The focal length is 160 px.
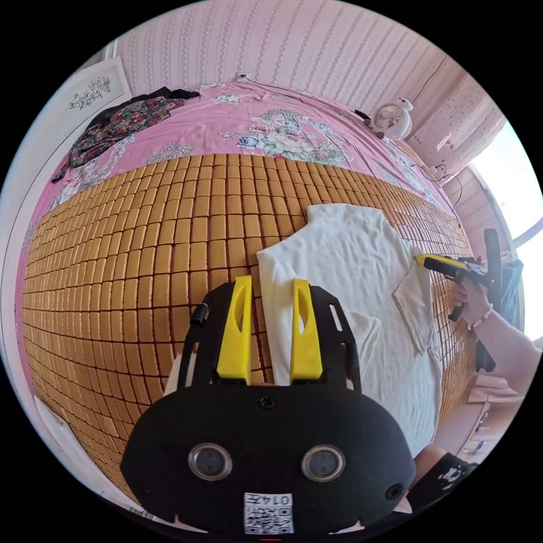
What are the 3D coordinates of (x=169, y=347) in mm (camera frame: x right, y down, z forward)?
(-114, 76, 140)

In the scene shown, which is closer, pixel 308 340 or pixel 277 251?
pixel 308 340

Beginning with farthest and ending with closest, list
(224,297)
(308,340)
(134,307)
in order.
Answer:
(134,307) → (224,297) → (308,340)

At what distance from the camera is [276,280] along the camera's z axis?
17.4 cm

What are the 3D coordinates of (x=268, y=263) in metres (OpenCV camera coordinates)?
(-0.006, -0.016, 0.180)

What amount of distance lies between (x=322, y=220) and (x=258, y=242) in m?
0.108

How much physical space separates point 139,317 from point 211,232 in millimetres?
136

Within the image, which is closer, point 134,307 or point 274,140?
point 134,307

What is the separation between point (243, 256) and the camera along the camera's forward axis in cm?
18.9

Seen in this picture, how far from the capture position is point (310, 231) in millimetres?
218

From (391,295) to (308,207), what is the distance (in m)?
0.203

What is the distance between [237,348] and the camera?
69 mm

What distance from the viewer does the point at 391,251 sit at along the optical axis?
254mm

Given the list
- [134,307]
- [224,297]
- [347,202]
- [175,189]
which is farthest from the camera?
[347,202]

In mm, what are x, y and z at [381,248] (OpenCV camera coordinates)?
(196, -53, 249)

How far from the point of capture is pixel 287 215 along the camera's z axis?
0.734 ft

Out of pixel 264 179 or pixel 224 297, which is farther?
pixel 264 179

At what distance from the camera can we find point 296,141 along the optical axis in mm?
313

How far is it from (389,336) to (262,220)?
0.266 metres

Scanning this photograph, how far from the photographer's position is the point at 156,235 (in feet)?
0.560

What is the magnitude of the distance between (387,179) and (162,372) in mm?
651

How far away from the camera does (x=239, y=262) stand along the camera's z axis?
0.186 m

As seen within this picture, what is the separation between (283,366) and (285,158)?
363 mm
